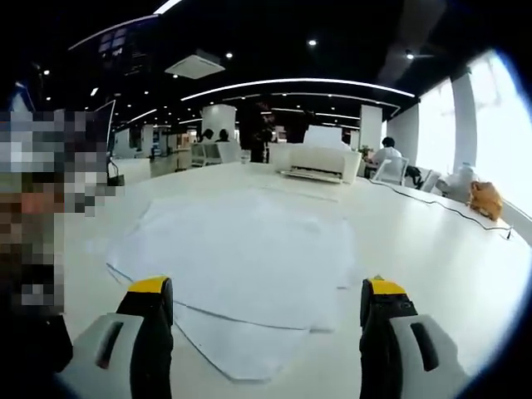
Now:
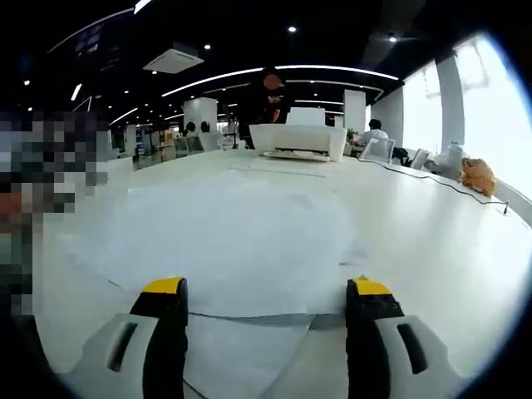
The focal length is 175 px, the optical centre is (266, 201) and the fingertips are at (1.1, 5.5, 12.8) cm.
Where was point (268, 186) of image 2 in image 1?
[282, 207]
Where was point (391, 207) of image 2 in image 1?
[397, 232]
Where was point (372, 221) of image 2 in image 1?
[377, 247]
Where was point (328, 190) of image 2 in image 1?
[339, 214]
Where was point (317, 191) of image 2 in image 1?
[327, 215]
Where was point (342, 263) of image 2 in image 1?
[340, 287]
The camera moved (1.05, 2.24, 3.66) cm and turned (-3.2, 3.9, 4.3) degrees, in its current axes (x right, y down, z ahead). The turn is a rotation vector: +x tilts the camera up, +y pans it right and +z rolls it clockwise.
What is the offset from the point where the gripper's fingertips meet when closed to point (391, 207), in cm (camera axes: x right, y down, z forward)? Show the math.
Same point in image 1: (397, 232)
Lens distortion: too large to triangulate
Depth by eye: about 24.7 cm
Right of the camera: about 21.6 cm
Down from the camera: about 1.0 cm
Offset = (right, down, depth) - fingertips = (21.6, 1.0, 24.7) - (1.1, 5.5, 12.8) = (20.5, -4.5, 11.9) cm
Between the fingers? no
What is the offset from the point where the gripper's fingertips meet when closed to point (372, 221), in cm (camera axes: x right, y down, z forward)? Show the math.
Same point in image 1: (377, 247)
Lens distortion: too large to triangulate
Depth by eye: about 20.5 cm
Right of the camera: about 14.4 cm
Down from the camera: about 2.7 cm
Offset = (right, down, depth) - fingertips = (14.4, 2.7, 20.5) - (1.1, 5.5, 12.8) = (13.3, -2.8, 7.7) cm
Between the fingers? no
